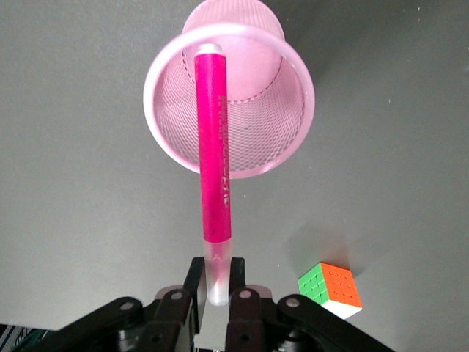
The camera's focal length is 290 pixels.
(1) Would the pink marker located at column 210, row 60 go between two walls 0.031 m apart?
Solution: Yes
